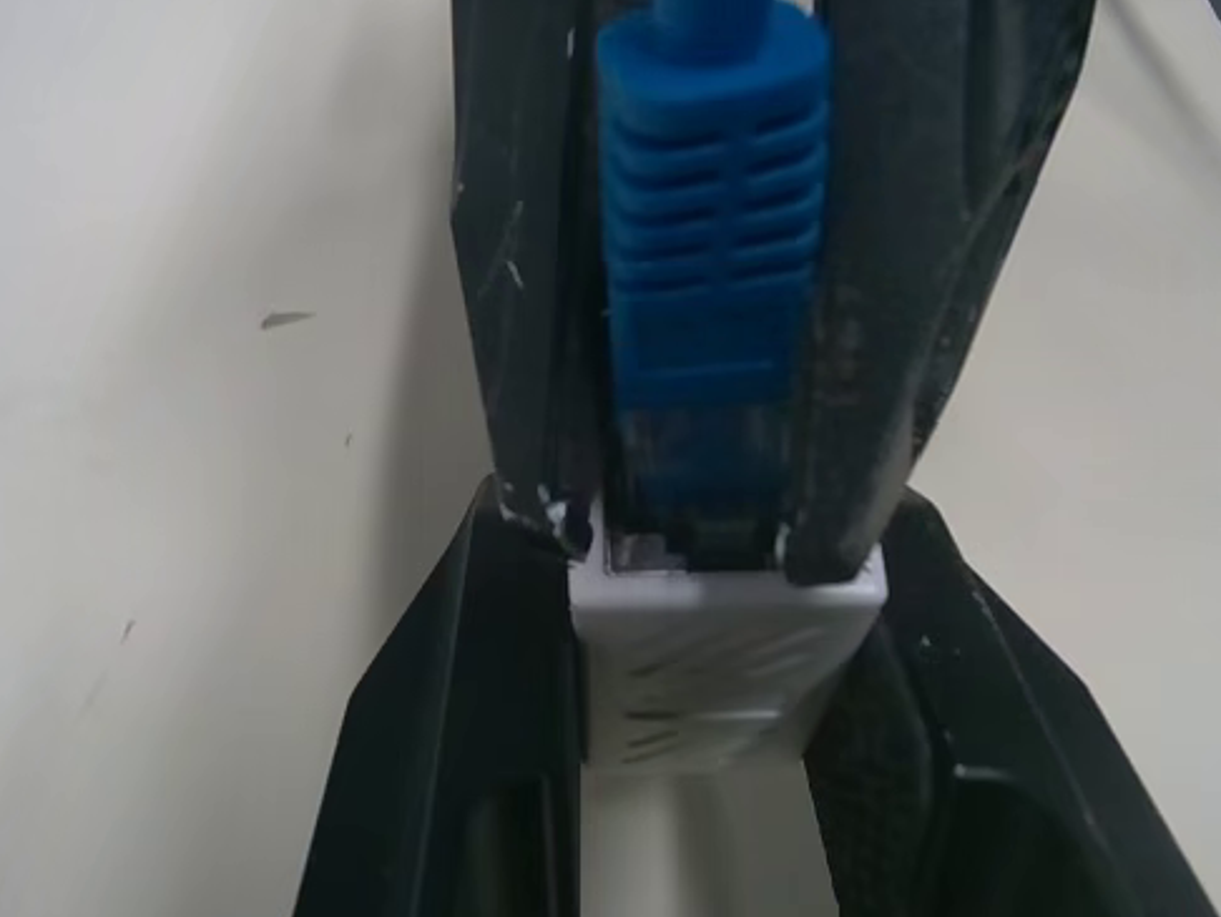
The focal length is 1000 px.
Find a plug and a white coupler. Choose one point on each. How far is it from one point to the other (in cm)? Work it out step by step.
Plug: pixel (712, 207), depth ≈ 5.5 cm
White coupler: pixel (722, 646), depth ≈ 6.8 cm
Offset in the image plane ≈ 2.8 cm
Depth offset = 6.8 − 5.5 = 1.3 cm
Straight-line distance = √(offset in the image plane² + depth offset²) = √(2.8² + 1.3²) = 3.1 cm
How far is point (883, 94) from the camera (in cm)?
5.5
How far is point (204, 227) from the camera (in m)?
0.15
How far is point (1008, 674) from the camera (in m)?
0.07
